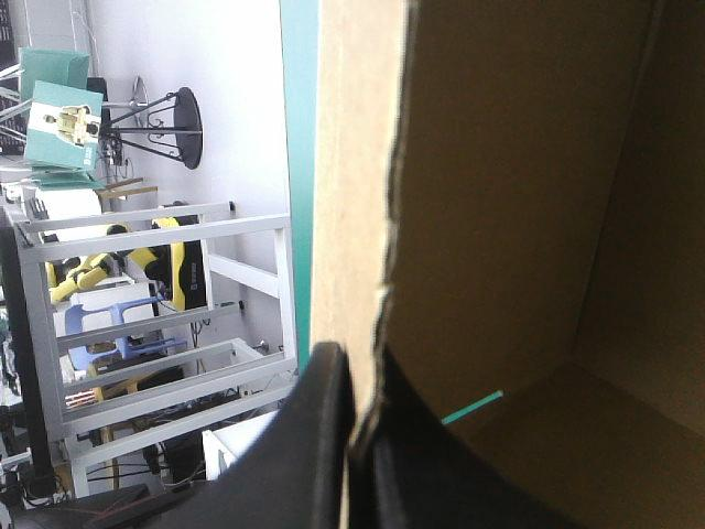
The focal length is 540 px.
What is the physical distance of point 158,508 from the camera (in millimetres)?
1480

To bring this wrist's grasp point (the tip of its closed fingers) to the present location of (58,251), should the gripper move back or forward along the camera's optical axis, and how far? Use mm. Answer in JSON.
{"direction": "forward", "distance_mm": 1633}

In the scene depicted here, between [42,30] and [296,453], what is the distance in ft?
18.650

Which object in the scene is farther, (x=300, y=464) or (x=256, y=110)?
(x=256, y=110)

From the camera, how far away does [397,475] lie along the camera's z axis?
0.069 metres

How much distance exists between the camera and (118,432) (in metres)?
2.375

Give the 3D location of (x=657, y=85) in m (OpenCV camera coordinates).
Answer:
(0.124, -0.061, 0.221)

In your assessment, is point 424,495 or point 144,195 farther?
point 144,195

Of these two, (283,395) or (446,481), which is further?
(283,395)

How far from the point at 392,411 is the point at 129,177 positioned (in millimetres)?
5201

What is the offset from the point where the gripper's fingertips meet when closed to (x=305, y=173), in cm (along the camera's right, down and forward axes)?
(-4.5, -9.7, 43.5)

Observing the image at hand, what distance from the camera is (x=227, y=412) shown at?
2.178 metres

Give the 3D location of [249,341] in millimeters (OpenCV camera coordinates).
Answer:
(-553, 582, 3061)

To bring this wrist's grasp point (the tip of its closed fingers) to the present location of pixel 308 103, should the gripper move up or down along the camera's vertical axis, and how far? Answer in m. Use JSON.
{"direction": "up", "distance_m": 0.162}

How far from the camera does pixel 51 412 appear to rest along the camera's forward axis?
5.760 ft

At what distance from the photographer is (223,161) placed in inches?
123.06

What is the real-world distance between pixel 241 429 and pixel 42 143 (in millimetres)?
2169

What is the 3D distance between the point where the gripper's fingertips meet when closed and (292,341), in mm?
2208

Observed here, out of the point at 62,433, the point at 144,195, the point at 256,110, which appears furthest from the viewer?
the point at 144,195

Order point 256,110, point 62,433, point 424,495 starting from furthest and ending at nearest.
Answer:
point 256,110, point 62,433, point 424,495

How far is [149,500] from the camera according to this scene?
1.542 m

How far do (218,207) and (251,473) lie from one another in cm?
312.4

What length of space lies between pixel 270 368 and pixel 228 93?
1.518 meters

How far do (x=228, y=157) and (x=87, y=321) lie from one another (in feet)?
5.520

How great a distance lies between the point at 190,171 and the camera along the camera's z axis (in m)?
3.608

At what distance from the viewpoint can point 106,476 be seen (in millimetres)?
2209

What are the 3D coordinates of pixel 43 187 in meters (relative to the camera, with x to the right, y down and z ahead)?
(-1.801, -0.294, 3.255)
